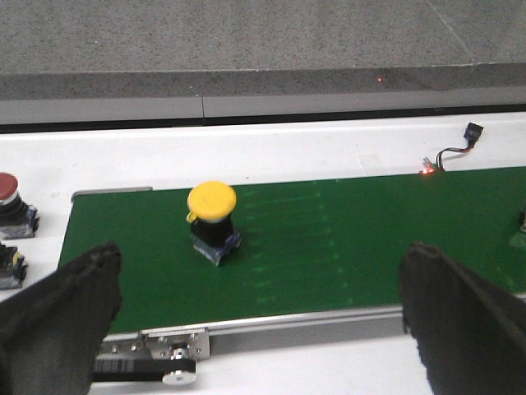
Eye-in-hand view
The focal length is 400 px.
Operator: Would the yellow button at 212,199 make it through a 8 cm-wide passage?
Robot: yes
